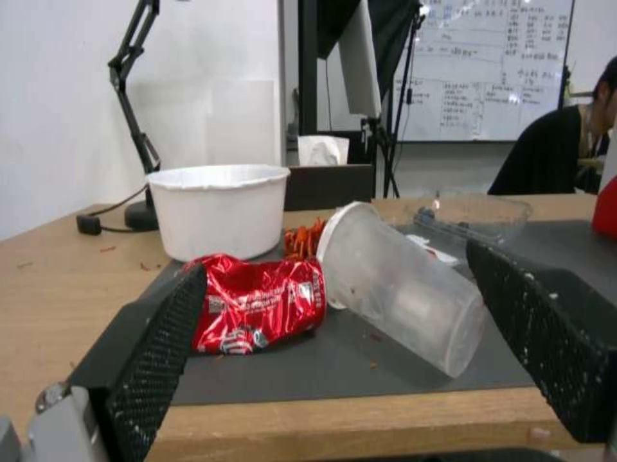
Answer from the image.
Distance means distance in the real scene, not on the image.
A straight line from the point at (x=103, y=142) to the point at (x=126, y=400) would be 88.8 cm long.
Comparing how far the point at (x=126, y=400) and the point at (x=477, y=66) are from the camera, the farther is the point at (x=477, y=66).
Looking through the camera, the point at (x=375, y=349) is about 27.3 cm away.
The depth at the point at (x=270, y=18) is 76.6 cm.
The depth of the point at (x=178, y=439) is 19.8 cm.
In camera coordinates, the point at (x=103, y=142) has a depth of 79.0 cm.
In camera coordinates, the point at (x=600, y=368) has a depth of 6.4 cm.
